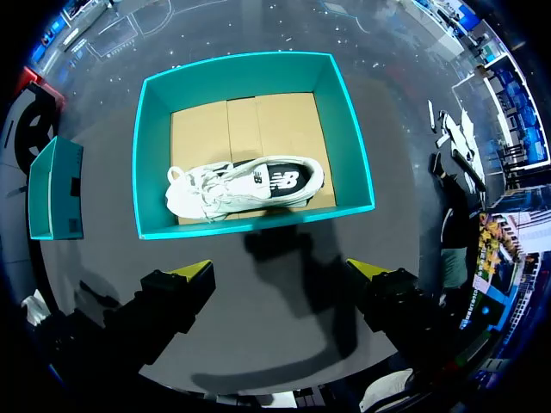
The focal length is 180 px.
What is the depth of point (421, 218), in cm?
121.7
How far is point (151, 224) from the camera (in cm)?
24.8
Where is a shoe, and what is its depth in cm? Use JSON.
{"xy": [435, 167], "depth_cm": 127.3}
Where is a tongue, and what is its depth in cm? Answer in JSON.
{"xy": [253, 184], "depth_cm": 27.1}
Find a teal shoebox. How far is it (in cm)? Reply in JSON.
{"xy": [236, 77], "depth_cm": 30.1}
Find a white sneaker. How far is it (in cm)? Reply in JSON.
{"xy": [213, 191], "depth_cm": 27.7}
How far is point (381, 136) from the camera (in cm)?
42.0
